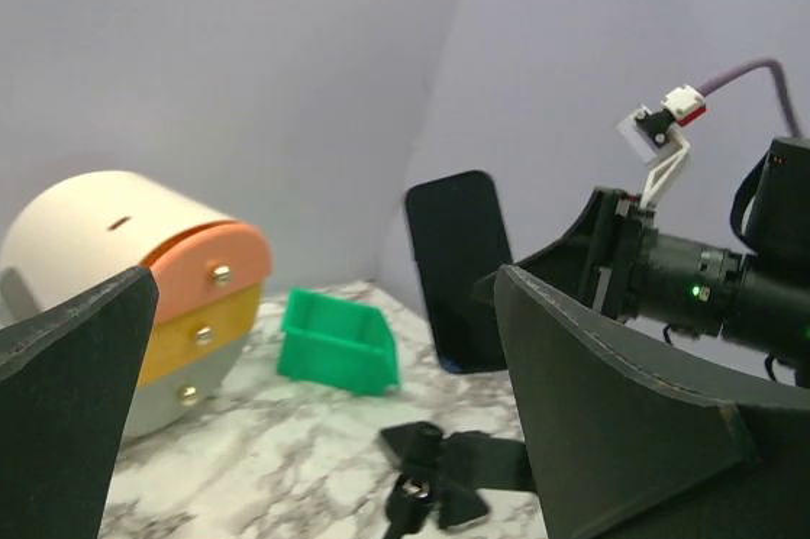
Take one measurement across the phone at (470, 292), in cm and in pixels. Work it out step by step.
True size ≈ 15.3 cm
Edge pixels: (445, 177), (487, 371)
Size in pixels = √((487 - 445)² + (371 - 177)²) = 198 px
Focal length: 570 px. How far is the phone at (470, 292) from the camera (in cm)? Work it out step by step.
Distance from the camera = focal length · true size / size in pixels = 570 · 15.3 / 198 = 44.0 cm
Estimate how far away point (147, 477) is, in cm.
56.8
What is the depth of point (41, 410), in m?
0.094
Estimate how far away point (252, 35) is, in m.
0.765
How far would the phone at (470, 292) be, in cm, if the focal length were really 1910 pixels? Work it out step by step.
Distance from the camera = focal length · true size / size in pixels = 1910 · 15.3 / 198 = 147.6 cm
